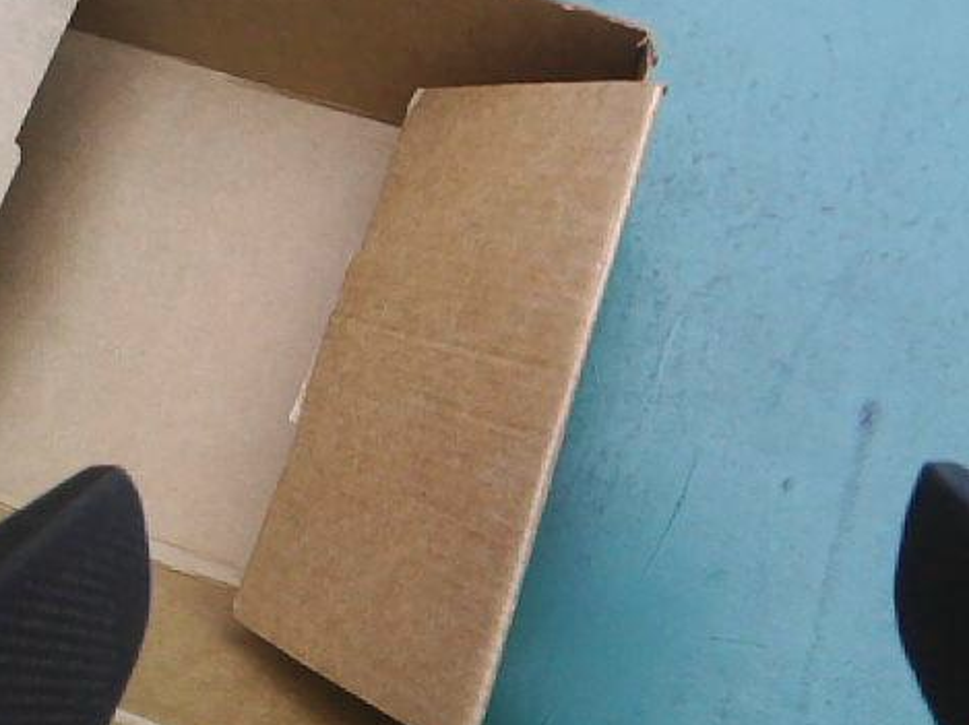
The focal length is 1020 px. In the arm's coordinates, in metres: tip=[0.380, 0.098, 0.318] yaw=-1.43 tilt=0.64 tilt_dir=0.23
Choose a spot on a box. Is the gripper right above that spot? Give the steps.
Box: at (304, 238)
Where the gripper would land: (548, 551)
Gap right in the picture ≈ -0.092 m
Gap up in the picture ≈ 0.111 m
Picture right, in the arm's axes = (cos(yaw), sin(yaw)) = (cos(-1.43), sin(-1.43)) = (0.140, -0.990)
Picture up, in the arm's axes = (-sin(yaw), cos(yaw)) = (0.990, 0.140)
Move = gap right · picture right + gap up · picture up = -0.092 · (0.140, -0.990) + 0.111 · (0.990, 0.140) = (0.097, 0.107) m
New position = tip + move = (0.380, 0.098) + (0.097, 0.107) = (0.477, 0.205) m
Distance to move = √(0.097² + 0.107²) = 0.144 m
Lined up (within 0.02 m)? 0.144 ≥ 0.02, so no
